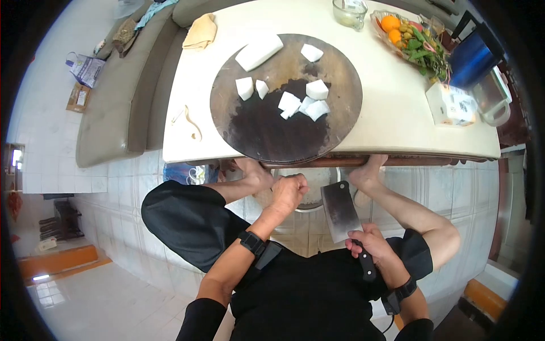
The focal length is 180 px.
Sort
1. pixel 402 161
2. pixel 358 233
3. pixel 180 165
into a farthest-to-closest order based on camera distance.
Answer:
pixel 180 165, pixel 402 161, pixel 358 233

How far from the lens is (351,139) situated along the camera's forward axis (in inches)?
12.30

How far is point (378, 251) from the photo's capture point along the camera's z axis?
0.28 meters

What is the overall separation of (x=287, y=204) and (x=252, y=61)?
1.039 ft

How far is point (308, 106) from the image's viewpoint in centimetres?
28.5

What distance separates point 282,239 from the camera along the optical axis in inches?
31.20

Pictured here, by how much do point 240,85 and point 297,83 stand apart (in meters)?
0.11

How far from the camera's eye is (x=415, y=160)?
22.24 inches

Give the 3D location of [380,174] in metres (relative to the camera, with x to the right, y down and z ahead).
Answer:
(0.506, -0.027, 0.694)

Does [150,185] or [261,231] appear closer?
[261,231]

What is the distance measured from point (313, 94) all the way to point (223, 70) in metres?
0.21

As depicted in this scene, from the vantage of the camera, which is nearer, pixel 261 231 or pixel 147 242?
pixel 261 231

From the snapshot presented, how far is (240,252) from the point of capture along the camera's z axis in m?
0.33

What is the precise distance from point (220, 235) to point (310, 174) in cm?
47.3

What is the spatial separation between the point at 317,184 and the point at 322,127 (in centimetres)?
47.3

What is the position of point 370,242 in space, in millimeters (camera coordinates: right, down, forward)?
(204, 129, 301)

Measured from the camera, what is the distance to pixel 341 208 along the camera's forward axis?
417 millimetres

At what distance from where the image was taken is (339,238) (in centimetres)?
37.8

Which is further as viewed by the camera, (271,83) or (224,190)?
(224,190)

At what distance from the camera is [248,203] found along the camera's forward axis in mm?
831

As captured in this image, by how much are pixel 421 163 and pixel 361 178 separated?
364 millimetres

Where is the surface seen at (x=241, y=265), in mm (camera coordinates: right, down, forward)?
(-62, 176, 324)

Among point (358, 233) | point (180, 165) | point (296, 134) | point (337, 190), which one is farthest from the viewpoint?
point (180, 165)
